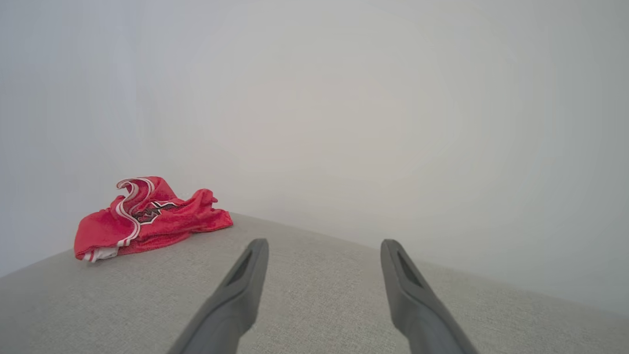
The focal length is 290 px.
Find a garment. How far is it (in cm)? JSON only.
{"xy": [150, 220], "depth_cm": 46.6}
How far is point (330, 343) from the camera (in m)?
0.28
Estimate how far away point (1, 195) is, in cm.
69.6
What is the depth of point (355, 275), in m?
0.39
